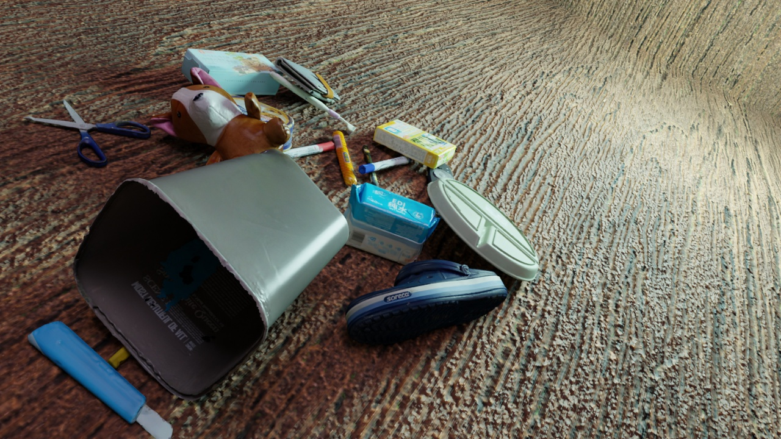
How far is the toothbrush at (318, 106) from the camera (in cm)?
106.6
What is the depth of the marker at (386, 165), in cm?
101.9
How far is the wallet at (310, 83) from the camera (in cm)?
110.0
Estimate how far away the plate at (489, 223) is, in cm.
91.3
